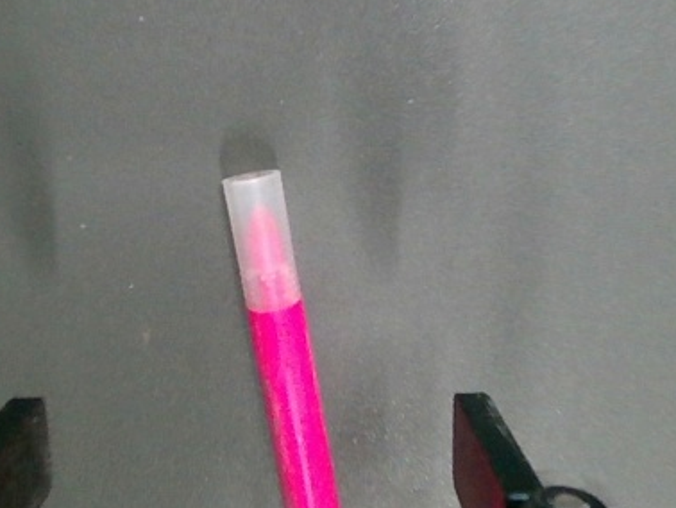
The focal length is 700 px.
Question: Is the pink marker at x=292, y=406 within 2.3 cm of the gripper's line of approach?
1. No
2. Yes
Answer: 2. Yes

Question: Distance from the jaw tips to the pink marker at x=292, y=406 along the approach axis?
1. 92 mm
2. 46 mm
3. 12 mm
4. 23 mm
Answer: 4. 23 mm

